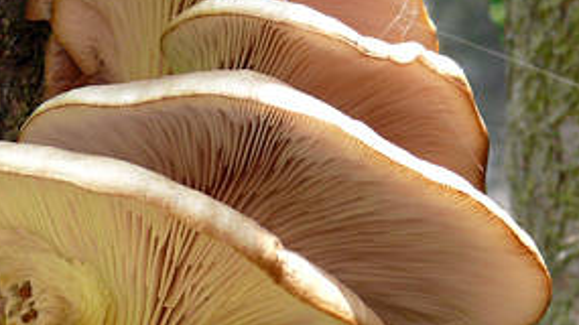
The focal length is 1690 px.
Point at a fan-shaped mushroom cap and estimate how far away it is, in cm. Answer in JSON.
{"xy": [324, 198], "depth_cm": 39.6}
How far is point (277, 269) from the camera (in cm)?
35.2
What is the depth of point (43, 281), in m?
0.40
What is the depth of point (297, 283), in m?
0.35
